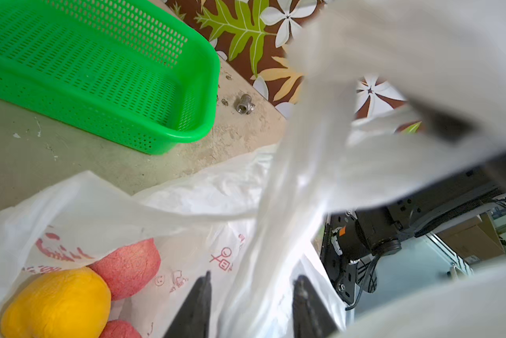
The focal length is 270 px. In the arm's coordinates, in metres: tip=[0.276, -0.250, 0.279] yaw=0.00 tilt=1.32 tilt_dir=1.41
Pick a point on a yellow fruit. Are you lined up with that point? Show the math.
Yellow fruit: at (57, 308)
Going straight down, the gripper lands at: (255, 291)
Offset right in the image ≈ -0.061 m
Offset up in the image ≈ 0.029 m (measured parallel to the ground, though from here the point appears below the landing spot)
Image right, in the arm's axes = (cos(yaw), sin(yaw)) = (cos(0.00), sin(0.00)) = (1.000, 0.000)
Image up, in the arm's axes = (-sin(yaw), cos(yaw)) = (0.000, 1.000)
Move = offset right × image right + offset up × image up = -0.061 × (1.000, 0.000) + 0.029 × (0.000, 1.000) = (-0.061, 0.029) m
Goal = tip + move = (0.276, -0.250) + (-0.061, 0.029) = (0.215, -0.221) m
Length of the move = √((-0.061)² + 0.029²) = 0.068 m
Lined up (within 0.02 m)? 0.068 ≥ 0.02, so no
